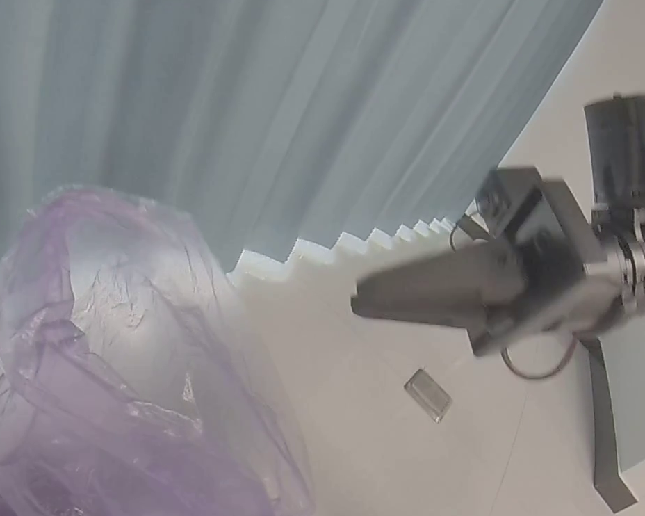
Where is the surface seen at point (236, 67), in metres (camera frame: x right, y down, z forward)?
(-0.108, -0.267, 0.476)

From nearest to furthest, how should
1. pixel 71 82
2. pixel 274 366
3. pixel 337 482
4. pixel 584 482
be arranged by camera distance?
pixel 71 82 < pixel 337 482 < pixel 274 366 < pixel 584 482

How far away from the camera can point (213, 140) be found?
0.534 meters

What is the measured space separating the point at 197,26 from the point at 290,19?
5.94 inches

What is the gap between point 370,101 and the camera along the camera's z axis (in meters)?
0.707

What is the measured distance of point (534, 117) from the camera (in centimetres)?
170.7

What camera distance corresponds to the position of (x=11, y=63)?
21.8cm

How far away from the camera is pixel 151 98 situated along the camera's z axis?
40.6cm

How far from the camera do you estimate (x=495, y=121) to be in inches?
52.28

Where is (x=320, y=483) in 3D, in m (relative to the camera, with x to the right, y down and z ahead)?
(0.007, 0.343, 0.486)

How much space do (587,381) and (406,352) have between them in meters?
1.142

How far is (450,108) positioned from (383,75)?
1.285 feet

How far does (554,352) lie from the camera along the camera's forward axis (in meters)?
1.377

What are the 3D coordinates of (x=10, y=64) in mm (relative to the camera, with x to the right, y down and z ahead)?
(-240, -176, 218)

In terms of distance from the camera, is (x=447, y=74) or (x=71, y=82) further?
(x=447, y=74)

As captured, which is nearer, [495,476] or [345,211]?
[495,476]

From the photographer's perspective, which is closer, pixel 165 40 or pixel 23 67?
pixel 23 67

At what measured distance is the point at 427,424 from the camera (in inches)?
27.79

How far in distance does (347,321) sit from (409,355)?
0.592 ft

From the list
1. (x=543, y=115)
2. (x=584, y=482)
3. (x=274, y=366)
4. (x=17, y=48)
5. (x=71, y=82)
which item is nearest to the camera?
(x=17, y=48)

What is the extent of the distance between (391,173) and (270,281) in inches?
17.66

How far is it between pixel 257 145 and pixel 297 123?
8.0cm

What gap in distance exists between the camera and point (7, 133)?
0.246 meters
